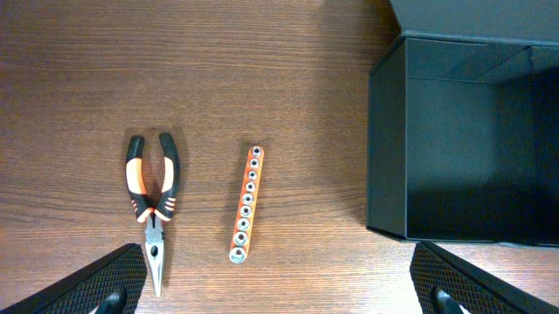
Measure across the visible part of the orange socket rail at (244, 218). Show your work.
Real span ≈ 12.1 cm
Opposite edges: (237, 263), (257, 146)
Apparent span = √((257 − 237)² + (263 − 146)²) = 119 px
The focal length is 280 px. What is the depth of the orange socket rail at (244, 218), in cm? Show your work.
Depth = focal length × real span / apparent span = 280 × 12.1 / 119 = 28.5 cm
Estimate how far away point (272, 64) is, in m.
0.329
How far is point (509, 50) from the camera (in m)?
0.266
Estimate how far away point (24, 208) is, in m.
0.297
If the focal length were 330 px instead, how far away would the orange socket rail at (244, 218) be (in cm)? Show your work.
Depth = focal length × real span / apparent span = 330 × 12.1 / 119 = 33.6 cm
